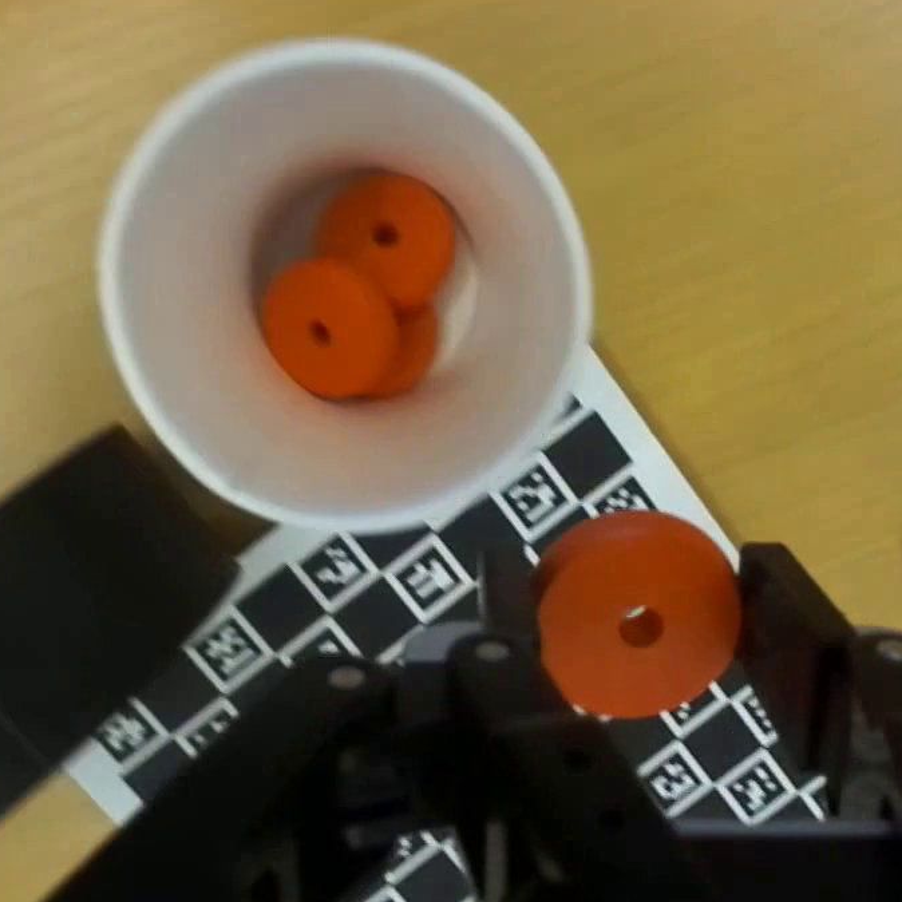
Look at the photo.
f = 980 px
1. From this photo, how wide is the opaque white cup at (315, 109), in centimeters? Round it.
9
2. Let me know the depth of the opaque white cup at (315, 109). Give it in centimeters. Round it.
20
